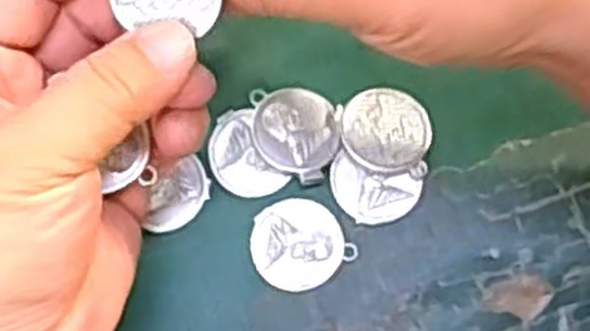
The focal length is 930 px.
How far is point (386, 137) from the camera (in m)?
0.301
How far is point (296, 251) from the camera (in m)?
0.295
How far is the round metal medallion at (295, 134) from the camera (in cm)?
30.3
